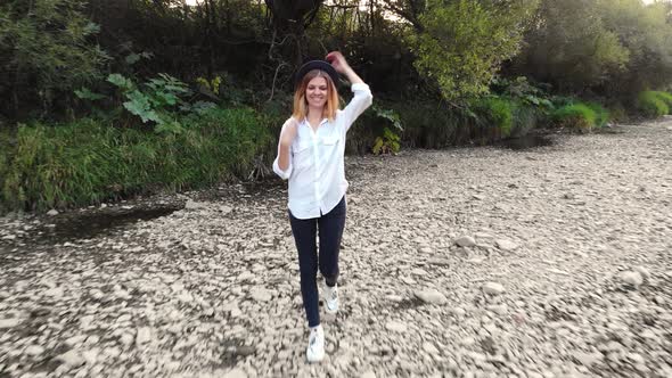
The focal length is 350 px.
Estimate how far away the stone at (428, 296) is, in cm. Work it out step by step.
Edge pixels: (414, 294), (445, 297)
Physical size ≈ 29.3 cm
Apparent size = √((445 − 414)² + (297 − 294)²) = 31 px
Distance = focal length × physical size ÷ apparent size = 350 × 29.3 ÷ 31 = 330.8 cm
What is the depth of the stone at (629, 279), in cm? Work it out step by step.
Edge pixels: (618, 277), (644, 279)
Physical size ≈ 25.7 cm
Apparent size = √((644 − 618)² + (279 − 277)²) = 26 px
Distance = focal length × physical size ÷ apparent size = 350 × 25.7 ÷ 26 = 346.0 cm
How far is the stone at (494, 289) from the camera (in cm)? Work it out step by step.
Edge pixels: (482, 288), (504, 288)
Physical size ≈ 21.5 cm
Apparent size = 504 − 482 = 22 px
Distance = focal length × physical size ÷ apparent size = 350 × 21.5 ÷ 22 = 342.0 cm
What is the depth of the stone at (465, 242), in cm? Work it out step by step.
Edge pixels: (454, 241), (475, 241)
Physical size ≈ 27.0 cm
Apparent size = 475 − 454 = 21 px
Distance = focal length × physical size ÷ apparent size = 350 × 27.0 ÷ 21 = 450.0 cm
